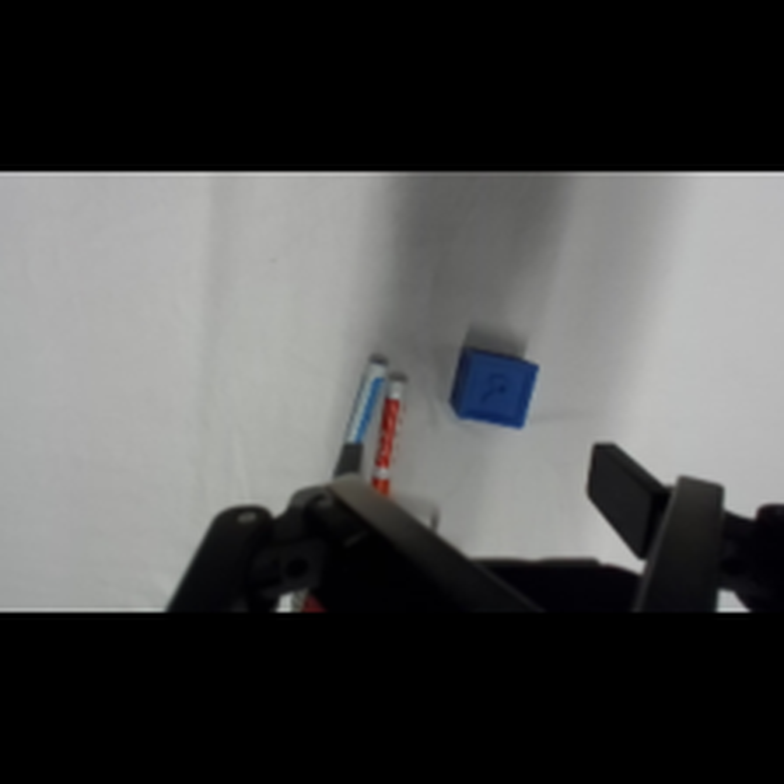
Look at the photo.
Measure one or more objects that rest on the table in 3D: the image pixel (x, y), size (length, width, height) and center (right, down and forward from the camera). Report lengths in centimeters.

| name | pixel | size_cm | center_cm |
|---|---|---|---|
| blue marker | [372, 386] | [7.7, 2.2, 1.6] | [-2.3, 1.0, 38.5] |

